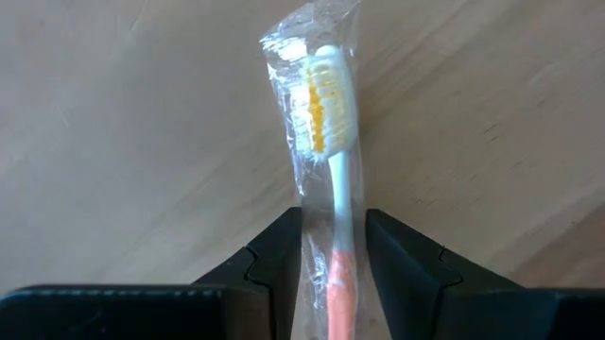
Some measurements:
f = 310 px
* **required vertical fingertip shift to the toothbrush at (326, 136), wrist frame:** 3.1 centimetres up
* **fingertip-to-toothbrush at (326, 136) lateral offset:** 0.3 centimetres left
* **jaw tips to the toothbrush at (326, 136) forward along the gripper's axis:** 0.5 centimetres
